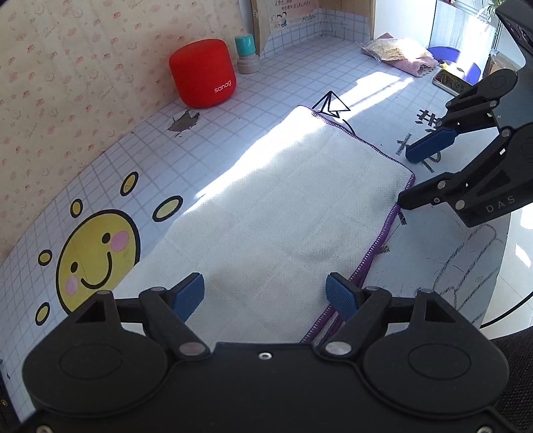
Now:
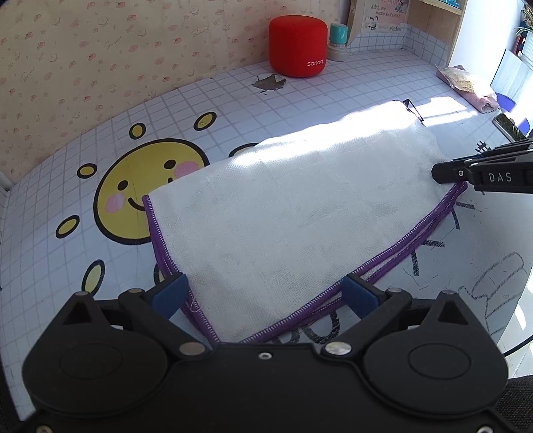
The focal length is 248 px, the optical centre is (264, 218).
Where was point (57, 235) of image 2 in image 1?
[37, 323]
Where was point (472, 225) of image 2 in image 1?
[422, 214]
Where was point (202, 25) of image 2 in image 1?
[106, 85]
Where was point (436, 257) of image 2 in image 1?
[381, 266]
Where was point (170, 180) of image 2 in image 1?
[109, 254]
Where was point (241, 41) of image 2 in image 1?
[149, 86]
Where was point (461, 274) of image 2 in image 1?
[416, 275]
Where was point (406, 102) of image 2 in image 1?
[329, 95]
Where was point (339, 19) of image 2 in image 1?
[245, 28]
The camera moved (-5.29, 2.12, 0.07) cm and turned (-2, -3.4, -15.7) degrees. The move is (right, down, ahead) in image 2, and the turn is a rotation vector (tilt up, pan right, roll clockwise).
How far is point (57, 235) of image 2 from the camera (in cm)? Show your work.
Match in image 1: (37, 323)
Lens distortion: too large to triangulate
Depth ≈ 17.6 cm
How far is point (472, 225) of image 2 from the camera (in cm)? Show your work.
Match in image 1: (422, 214)
Lens distortion: too large to triangulate
Depth ≈ 17.0 cm
